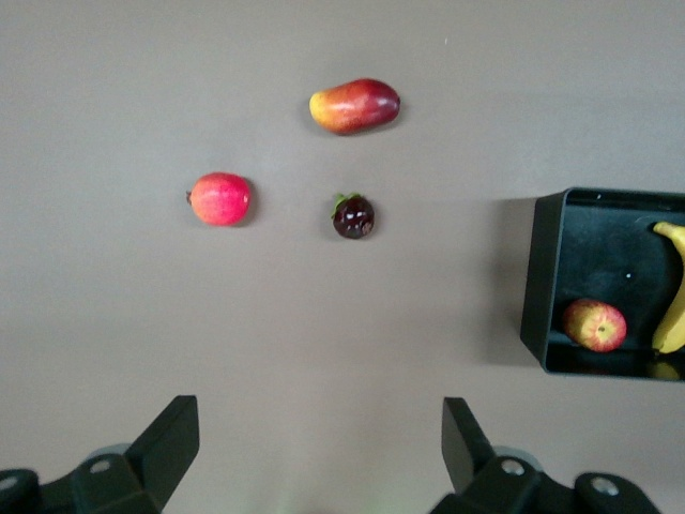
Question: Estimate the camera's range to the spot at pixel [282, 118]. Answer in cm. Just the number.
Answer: 60.2

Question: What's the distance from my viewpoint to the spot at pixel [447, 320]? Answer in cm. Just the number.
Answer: 63.6

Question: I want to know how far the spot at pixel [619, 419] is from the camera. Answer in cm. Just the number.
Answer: 64.9

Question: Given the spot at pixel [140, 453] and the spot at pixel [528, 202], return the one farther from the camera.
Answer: spot at pixel [528, 202]

